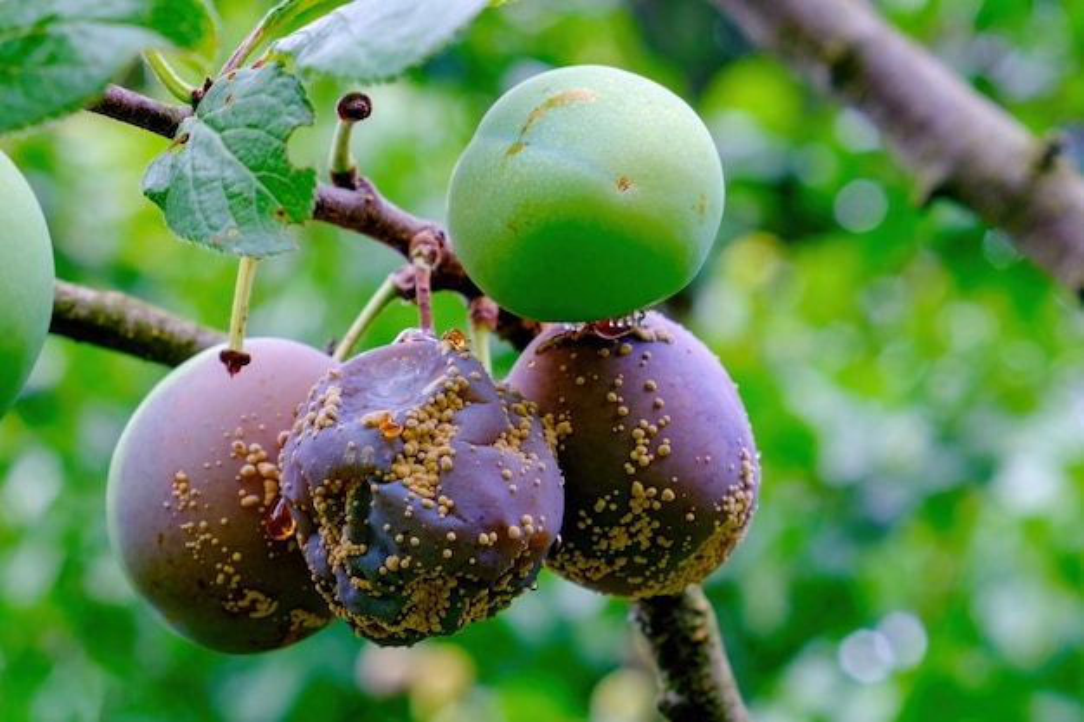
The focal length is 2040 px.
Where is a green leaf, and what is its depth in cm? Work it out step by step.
Location: (238, 167)
Edges: (208, 246), (274, 63)
Apparent span = sqrt((274 - 208)^2 + (246 - 63)^2) = 195 px
True span ≈ 2.6 cm
Depth = focal length * true span / apparent span = 2040 * 2.6 / 195 = 27.2 cm
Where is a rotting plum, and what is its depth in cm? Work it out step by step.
Location: (421, 490)
Edges: (400, 335), (442, 632)
Apparent span = sqrt((442 - 400)^2 + (632 - 335)^2) = 300 px
True span ≈ 4.1 cm
Depth = focal length * true span / apparent span = 2040 * 4.1 / 300 = 27.9 cm
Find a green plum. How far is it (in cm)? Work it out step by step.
Location: (586, 194)
Edges: (454, 243), (714, 149)
Apparent span = sqrt((714 - 454)^2 + (243 - 149)^2) = 276 px
True span ≈ 3.8 cm
Depth = focal length * true span / apparent span = 2040 * 3.8 / 276 = 28.1 cm
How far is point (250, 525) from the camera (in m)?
0.308
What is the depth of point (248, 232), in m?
0.274
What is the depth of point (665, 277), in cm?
28.8
